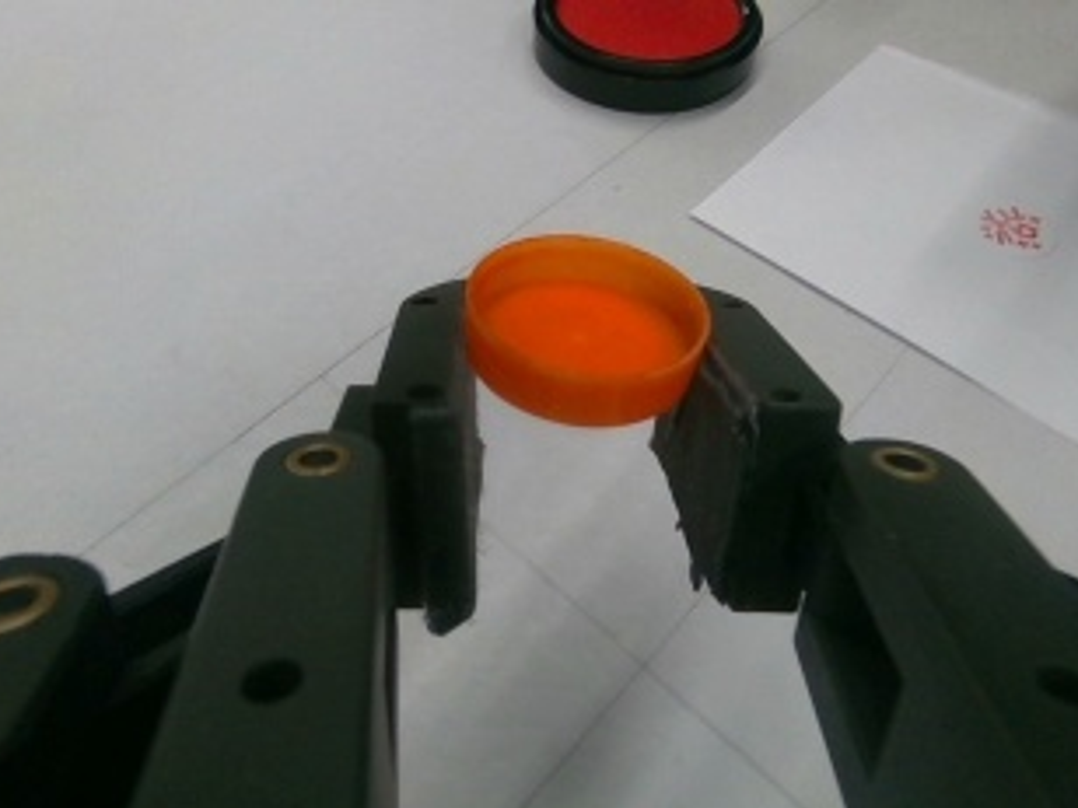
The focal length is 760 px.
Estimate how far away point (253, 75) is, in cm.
23.0
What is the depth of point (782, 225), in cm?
19.6
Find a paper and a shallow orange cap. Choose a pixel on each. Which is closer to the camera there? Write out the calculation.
Paper: at (1009, 232), depth ≈ 19.6 cm
Shallow orange cap: at (586, 316), depth ≈ 8.0 cm
Comparison: 8.0 < 19.6
Answer: shallow orange cap
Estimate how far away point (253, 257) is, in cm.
18.9
